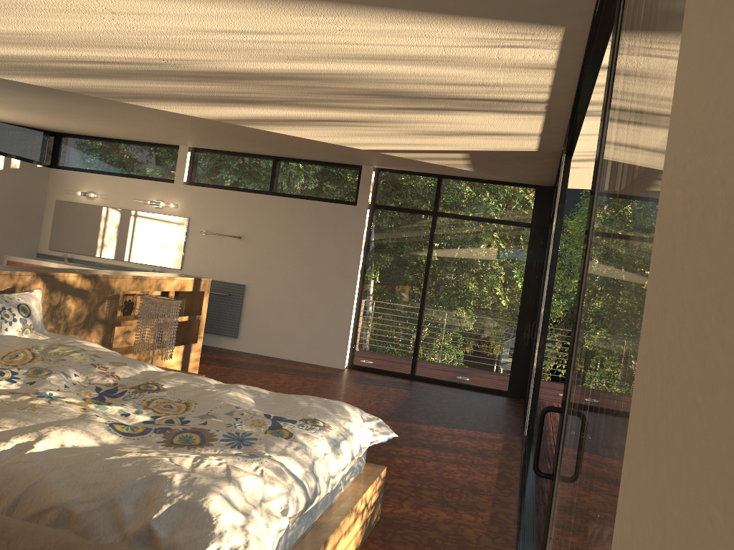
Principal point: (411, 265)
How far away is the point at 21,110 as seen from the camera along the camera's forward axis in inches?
219

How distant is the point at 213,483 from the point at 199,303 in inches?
152

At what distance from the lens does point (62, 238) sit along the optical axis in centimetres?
838

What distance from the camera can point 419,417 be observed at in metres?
5.65

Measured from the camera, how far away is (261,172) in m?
8.01

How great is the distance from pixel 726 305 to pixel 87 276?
4.26m

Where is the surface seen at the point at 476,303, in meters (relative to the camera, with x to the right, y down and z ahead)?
(0.77, 0.45, 7.47)

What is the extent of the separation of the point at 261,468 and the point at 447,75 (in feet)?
7.75

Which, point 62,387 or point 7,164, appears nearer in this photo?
point 62,387

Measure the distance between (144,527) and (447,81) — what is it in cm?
278

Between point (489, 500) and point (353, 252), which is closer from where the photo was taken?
point (489, 500)

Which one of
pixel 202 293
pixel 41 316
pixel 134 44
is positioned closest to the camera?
pixel 134 44

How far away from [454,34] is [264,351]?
5703 millimetres

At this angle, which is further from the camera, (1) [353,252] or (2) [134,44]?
(1) [353,252]

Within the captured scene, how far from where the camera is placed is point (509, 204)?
7.44 meters

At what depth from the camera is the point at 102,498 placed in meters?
1.68

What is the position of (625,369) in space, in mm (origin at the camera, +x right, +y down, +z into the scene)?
(238, 116, 704)

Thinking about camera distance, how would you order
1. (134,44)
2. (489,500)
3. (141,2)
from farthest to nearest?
1. (489,500)
2. (134,44)
3. (141,2)

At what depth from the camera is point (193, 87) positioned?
12.0 ft

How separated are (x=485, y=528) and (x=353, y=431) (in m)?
1.02

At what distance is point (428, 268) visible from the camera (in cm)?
758

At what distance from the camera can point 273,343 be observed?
7799 mm

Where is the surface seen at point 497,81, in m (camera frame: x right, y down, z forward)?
(0.49, -1.05, 3.61)
